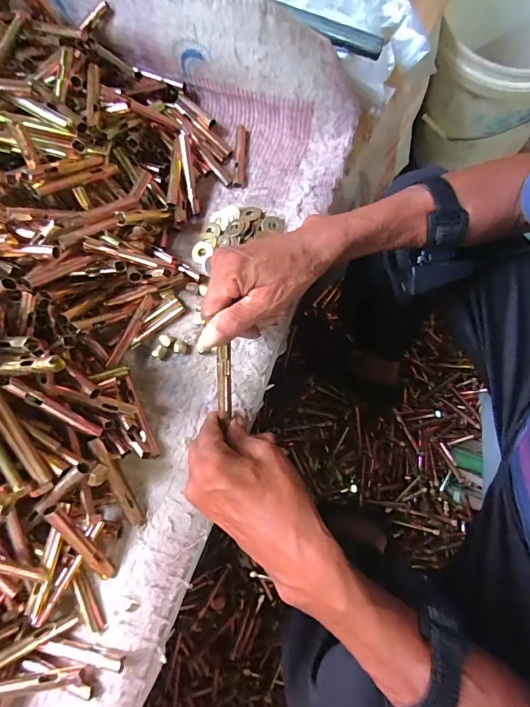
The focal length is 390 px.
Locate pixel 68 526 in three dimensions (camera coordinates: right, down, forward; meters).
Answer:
(-0.151, 0.134, 0.317)

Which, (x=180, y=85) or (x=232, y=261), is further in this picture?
(x=180, y=85)

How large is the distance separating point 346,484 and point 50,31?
0.800m

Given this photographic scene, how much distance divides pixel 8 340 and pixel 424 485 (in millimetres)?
773

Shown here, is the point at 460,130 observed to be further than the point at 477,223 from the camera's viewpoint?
Yes

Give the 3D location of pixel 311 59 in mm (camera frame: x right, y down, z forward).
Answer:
(55, -335, 428)

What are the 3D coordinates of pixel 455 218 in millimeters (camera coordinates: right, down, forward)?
(175, -123, 337)

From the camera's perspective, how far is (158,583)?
0.340 metres

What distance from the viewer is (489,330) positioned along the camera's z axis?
17.46 inches

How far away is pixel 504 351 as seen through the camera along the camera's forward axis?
45.1 centimetres

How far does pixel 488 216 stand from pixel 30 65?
47.9 cm

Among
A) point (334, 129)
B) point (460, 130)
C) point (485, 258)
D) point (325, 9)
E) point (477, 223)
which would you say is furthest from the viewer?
point (460, 130)

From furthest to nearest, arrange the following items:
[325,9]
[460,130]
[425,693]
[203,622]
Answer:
[460,130]
[203,622]
[325,9]
[425,693]

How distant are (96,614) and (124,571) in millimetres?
35

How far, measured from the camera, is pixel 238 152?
0.471 m

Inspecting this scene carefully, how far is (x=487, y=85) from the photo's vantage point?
71.8 cm

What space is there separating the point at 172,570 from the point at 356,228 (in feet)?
1.108

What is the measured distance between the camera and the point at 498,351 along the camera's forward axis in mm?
453

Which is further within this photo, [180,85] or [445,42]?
[445,42]

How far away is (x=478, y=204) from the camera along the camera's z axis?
0.335 meters

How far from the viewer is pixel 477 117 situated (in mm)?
807

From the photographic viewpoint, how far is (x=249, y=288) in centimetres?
31.4

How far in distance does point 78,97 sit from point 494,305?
512 millimetres
